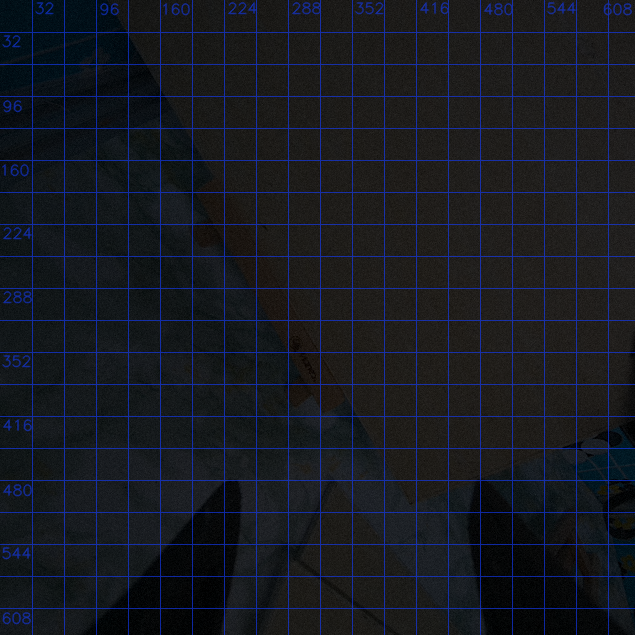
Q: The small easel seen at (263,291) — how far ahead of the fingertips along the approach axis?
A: 207mm more.
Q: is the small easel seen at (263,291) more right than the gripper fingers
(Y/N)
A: N
